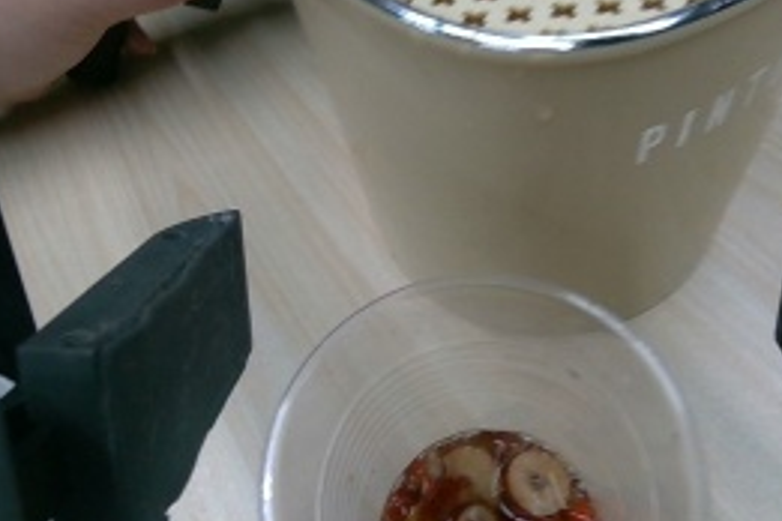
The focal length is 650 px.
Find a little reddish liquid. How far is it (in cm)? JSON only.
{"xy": [489, 495], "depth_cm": 15.9}
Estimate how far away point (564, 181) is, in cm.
15.1
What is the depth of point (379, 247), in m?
0.250
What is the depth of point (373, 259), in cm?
24.6
